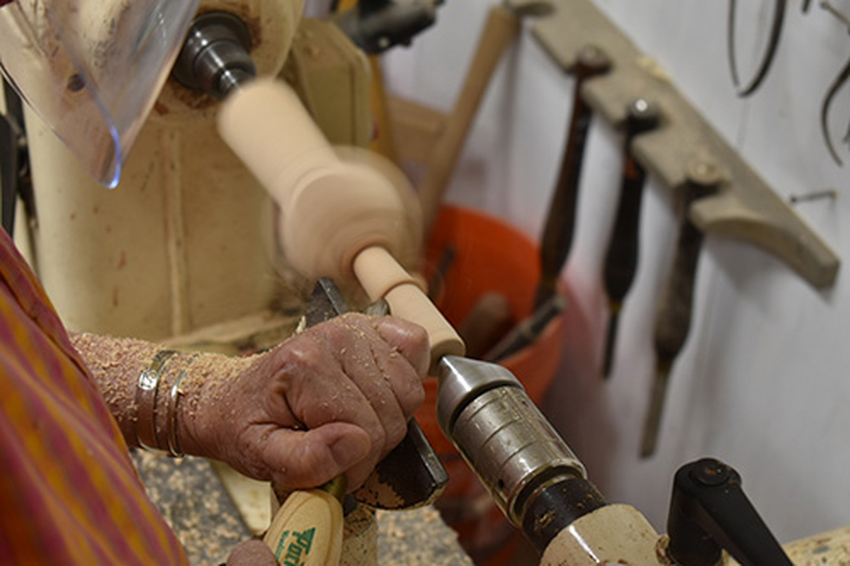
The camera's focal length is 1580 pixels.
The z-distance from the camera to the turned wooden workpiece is 36.1 inches.
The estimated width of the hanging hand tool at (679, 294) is 1.1 inches.
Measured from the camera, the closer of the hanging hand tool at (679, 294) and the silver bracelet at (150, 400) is the silver bracelet.
